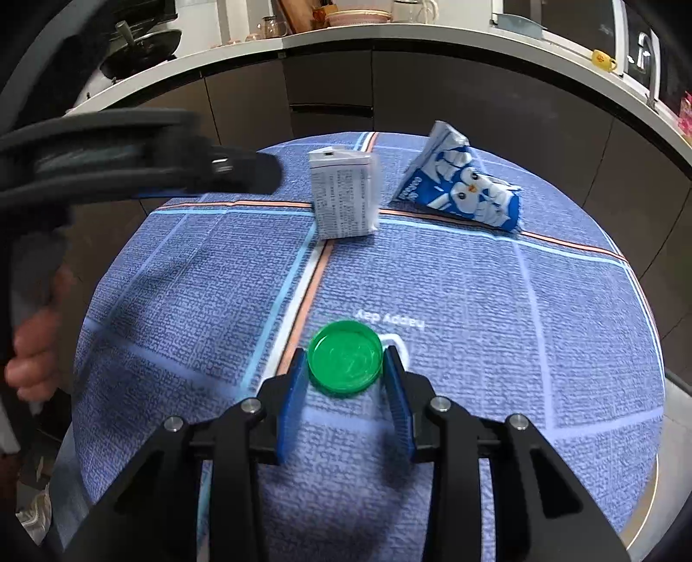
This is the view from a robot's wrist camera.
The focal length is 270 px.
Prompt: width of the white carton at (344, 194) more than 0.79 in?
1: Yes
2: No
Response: 1

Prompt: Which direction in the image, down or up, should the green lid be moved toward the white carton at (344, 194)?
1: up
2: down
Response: 1

